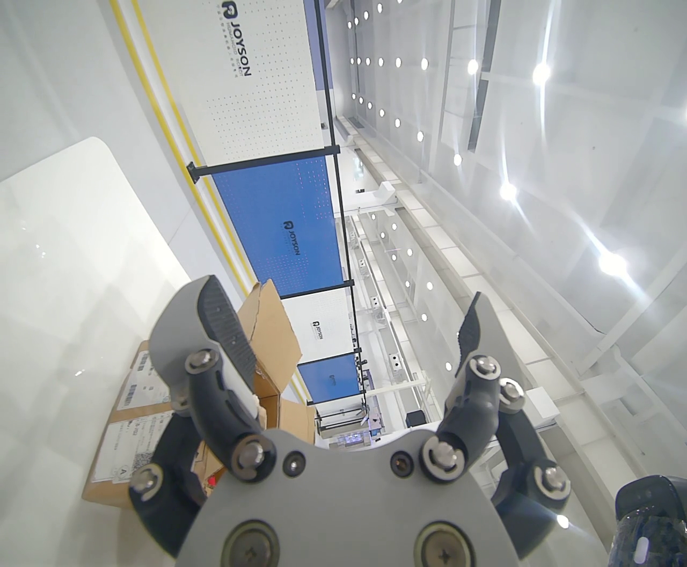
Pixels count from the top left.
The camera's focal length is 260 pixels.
range to the spot at (466,277) (m) = 8.61
shallower of the spot at (244,174) and the spot at (438,157) = spot at (244,174)
the spot at (451,232) to the spot at (466,277) straight line (m) = 2.20
